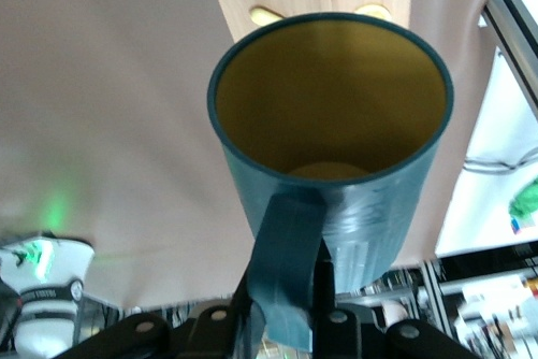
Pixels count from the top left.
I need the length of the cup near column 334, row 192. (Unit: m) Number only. 0.111
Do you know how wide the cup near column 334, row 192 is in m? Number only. 0.066
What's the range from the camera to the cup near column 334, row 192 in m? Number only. 0.116
